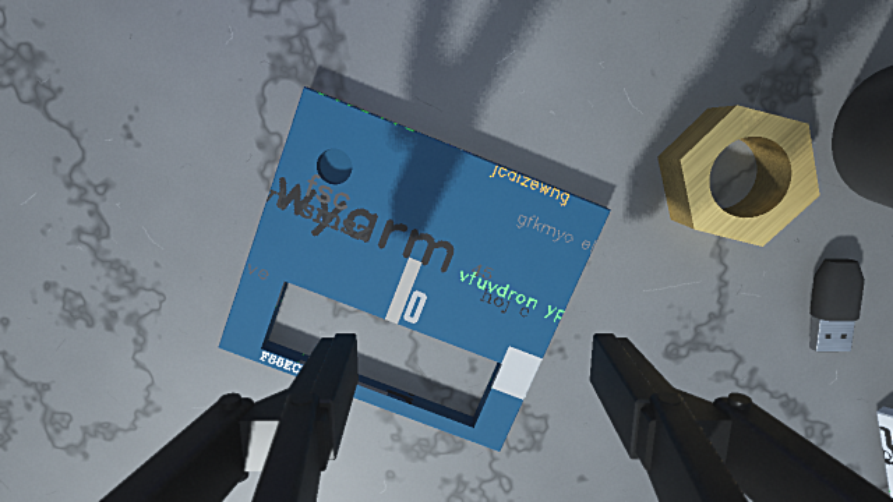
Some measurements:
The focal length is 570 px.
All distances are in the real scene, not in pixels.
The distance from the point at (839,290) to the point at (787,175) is 0.048 m.
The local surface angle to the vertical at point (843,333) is 90 deg.
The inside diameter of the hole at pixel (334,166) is 0.012 m.
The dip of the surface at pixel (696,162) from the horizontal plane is 0 deg.
